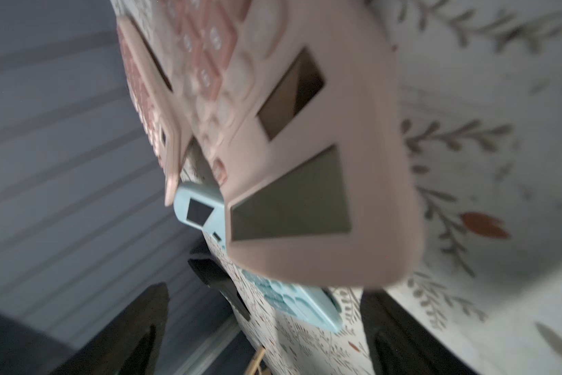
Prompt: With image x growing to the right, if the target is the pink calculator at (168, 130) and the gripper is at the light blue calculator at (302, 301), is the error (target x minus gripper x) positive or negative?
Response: negative

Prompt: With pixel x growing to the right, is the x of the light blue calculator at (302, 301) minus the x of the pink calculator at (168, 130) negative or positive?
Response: positive

